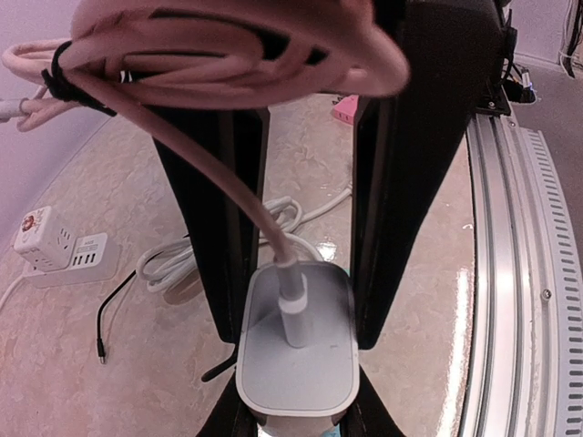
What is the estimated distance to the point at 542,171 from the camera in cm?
32.8

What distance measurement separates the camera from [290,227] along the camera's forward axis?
1.119ft

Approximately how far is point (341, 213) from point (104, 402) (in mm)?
319

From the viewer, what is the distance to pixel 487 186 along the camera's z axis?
0.333 m

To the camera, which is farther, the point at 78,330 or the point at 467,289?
the point at 78,330

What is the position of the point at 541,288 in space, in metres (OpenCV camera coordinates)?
(0.241, 0.067, 0.242)

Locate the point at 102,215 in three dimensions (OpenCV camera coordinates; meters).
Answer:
(-0.278, -0.005, 0.416)

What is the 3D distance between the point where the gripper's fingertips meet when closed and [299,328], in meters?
0.039

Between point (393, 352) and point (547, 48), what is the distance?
29.80 inches

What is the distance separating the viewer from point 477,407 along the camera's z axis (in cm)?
19.6

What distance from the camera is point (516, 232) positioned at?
0.937 feet

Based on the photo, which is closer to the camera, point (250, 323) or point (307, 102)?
point (250, 323)

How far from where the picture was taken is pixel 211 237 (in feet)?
0.211

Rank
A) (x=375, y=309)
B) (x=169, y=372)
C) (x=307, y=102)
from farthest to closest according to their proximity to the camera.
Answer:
(x=307, y=102)
(x=169, y=372)
(x=375, y=309)

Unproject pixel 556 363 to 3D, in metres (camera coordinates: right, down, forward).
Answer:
(0.231, 0.127, 0.194)

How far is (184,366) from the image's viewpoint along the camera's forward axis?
0.262 metres

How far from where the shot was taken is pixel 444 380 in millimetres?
218

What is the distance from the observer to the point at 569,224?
27.4cm

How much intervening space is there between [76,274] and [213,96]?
388 mm

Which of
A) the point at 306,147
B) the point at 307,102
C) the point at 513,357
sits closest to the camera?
the point at 513,357

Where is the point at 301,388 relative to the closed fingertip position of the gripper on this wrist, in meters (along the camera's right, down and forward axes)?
(0.001, -0.014, -0.031)

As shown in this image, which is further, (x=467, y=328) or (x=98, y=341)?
(x=98, y=341)

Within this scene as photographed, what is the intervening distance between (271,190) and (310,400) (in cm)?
33.2

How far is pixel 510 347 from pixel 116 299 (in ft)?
1.317

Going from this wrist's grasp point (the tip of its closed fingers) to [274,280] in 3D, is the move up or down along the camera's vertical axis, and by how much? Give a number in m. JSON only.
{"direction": "up", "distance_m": 0.035}

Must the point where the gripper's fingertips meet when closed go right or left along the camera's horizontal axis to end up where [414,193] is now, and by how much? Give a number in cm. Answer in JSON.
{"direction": "right", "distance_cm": 1.9}
